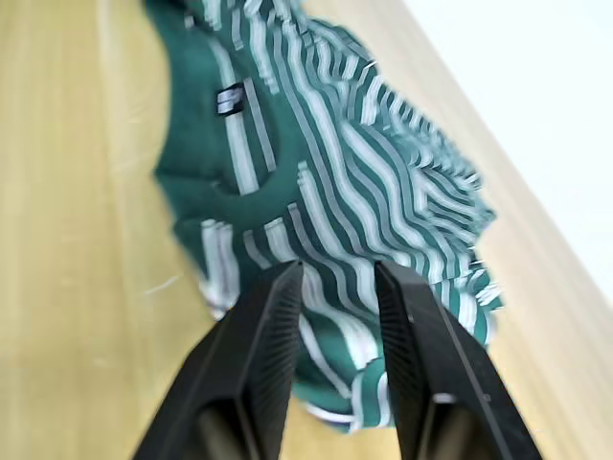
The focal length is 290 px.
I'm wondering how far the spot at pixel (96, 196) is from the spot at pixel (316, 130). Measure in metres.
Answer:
0.145 metres
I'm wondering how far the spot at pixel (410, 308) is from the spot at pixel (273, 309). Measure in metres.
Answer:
0.032 metres
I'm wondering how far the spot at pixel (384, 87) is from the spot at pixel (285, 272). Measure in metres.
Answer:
0.306 metres
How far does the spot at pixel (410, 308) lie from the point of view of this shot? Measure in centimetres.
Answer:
6.7 centimetres
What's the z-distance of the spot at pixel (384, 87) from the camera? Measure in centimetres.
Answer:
31.5 centimetres
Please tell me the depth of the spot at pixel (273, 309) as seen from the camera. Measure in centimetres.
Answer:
6.9 centimetres
